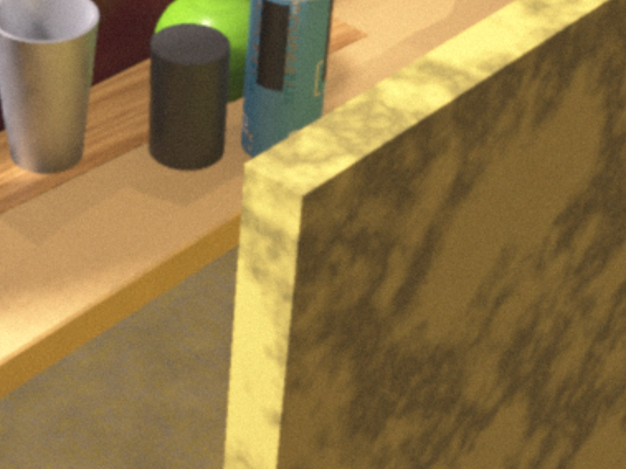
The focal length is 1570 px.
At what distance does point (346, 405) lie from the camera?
19.24 inches

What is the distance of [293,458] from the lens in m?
0.476

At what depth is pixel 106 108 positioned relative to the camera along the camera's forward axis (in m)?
1.080

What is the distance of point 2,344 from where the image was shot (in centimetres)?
88.3

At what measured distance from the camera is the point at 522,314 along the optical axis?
573 mm

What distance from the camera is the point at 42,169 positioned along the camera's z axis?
3.313ft

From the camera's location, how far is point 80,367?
1.924 metres
